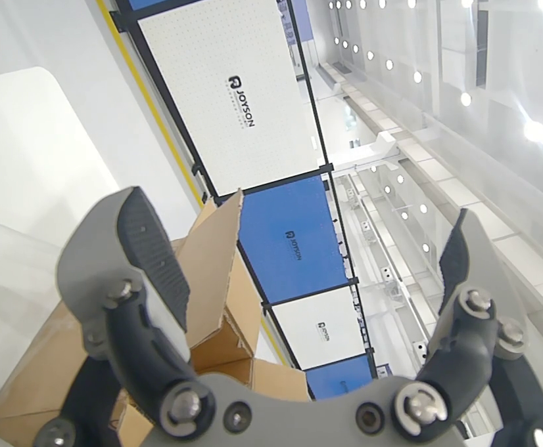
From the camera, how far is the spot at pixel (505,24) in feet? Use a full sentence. The spot at pixel (505,24) is at a depth of 22.1 feet.
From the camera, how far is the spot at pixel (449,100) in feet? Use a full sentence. The spot at pixel (449,100) is at a depth of 30.0 feet.
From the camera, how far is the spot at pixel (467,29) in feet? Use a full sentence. The spot at pixel (467,29) is at a depth of 25.1 feet.
